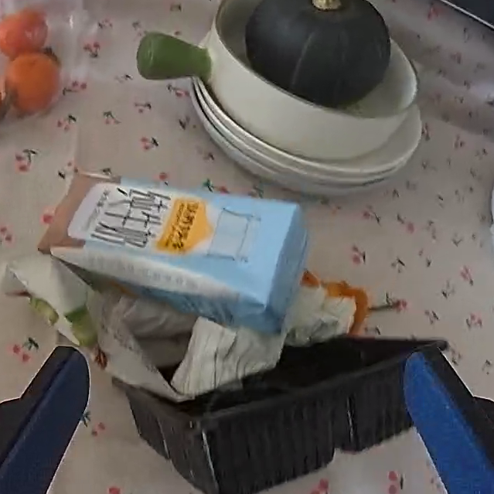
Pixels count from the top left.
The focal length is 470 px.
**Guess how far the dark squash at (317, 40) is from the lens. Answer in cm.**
approximately 27 cm

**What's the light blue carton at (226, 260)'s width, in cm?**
approximately 5 cm

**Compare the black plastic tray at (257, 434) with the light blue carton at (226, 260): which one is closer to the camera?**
the black plastic tray

